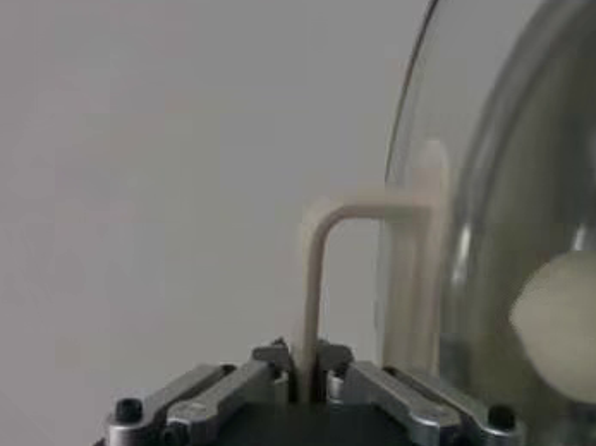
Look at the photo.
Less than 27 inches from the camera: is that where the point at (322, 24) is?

Yes.

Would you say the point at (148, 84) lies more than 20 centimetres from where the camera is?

Yes.

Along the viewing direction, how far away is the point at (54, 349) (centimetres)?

Roughly 49.8 centimetres.

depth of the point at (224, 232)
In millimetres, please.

Roughly 490 millimetres.

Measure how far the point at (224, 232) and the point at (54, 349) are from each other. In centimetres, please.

Roughly 18.6 centimetres.

